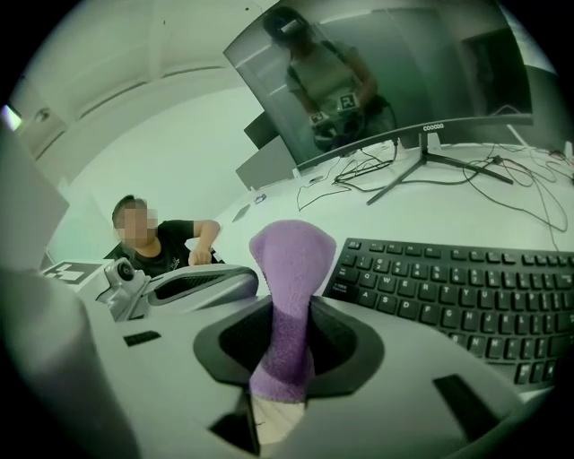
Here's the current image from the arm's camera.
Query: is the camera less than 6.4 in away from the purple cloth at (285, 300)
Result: yes
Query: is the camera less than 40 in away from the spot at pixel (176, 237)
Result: yes
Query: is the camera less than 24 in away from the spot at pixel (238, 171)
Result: no
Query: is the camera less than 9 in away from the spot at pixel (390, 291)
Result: yes
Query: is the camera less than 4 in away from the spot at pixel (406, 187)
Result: no
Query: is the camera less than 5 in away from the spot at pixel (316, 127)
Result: no
